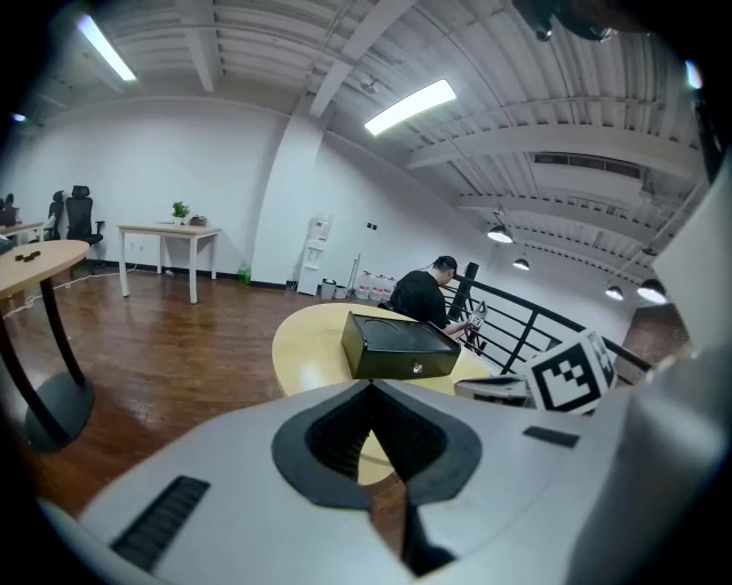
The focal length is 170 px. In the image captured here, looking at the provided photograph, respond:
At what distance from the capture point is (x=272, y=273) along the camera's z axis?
2.710 m

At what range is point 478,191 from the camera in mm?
3426

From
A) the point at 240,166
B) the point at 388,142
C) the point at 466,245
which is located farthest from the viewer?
the point at 466,245

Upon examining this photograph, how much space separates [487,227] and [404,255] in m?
3.626

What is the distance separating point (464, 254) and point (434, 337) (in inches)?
212.83

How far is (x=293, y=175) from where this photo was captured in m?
2.266

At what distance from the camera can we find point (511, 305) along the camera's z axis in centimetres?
421.6

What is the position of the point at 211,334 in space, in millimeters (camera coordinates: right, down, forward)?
(-1501, 379, 1293)

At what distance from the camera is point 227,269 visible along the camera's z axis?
2445mm

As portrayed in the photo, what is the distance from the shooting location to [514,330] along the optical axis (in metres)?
4.020

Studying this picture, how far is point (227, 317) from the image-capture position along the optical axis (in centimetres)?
161.1

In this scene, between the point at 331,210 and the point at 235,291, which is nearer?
the point at 235,291

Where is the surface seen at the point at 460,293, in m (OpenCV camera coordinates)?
(1.727, -0.028, 3.028)

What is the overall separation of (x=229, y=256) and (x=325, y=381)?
3159 millimetres

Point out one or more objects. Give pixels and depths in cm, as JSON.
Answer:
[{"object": "box", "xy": [402, 347], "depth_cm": 35.3}]

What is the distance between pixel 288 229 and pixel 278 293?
1.071 meters

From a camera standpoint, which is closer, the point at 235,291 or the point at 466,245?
the point at 235,291

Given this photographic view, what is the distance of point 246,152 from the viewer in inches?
75.66
